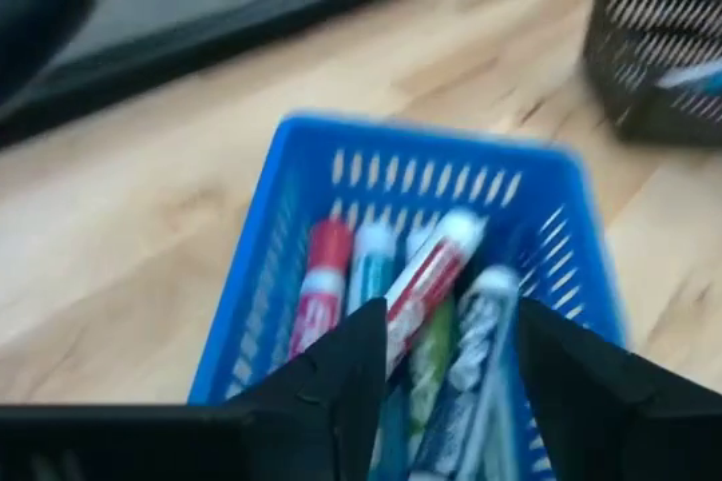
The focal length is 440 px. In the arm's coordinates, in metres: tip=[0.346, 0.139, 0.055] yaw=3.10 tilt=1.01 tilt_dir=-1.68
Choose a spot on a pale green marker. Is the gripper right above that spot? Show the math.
Pale green marker: at (433, 346)
Spot straight below the gripper: (434, 376)
Gap right in the picture ~ 0.001 m
Gap up in the picture ~ 0.010 m
Picture right, in the arm's axes = (cos(yaw), sin(yaw)) = (cos(3.10), sin(3.10)) = (-0.999, 0.042)
Picture up, in the arm's axes = (-sin(yaw), cos(yaw)) = (-0.042, -0.999)
Move = gap right * picture right + gap up * picture up = 0.001 * (-0.999, 0.042) + 0.010 * (-0.042, -0.999) = (-0.001, -0.010) m
Target = tip + move = (0.346, 0.139) + (-0.001, -0.010) = (0.345, 0.129) m
Distance to move = sqrt((-0.001)**2 + (-0.010)**2) = 0.010 m
Lined up (within 0.02 m)? 0.010 < 0.02, so yes
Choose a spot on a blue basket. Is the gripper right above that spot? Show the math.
Blue basket: at (353, 169)
Spot straight below the gripper: (434, 376)
Gap right in the picture ~ -0.032 m
Gap up in the picture ~ 0.078 m
Picture right, in the arm's axes = (cos(yaw), sin(yaw)) = (cos(3.10), sin(3.10)) = (-0.999, 0.042)
Picture up, in the arm's axes = (-sin(yaw), cos(yaw)) = (-0.042, -0.999)
Move = gap right * picture right + gap up * picture up = -0.032 * (-0.999, 0.042) + 0.078 * (-0.042, -0.999) = (0.029, -0.079) m
Target = tip + move = (0.346, 0.139) + (0.029, -0.079) = (0.375, 0.060) m
Distance to move = sqrt(0.029**2 + (-0.079)**2) = 0.084 m
Lined up (within 0.02 m)? 0.084 >= 0.02, so no
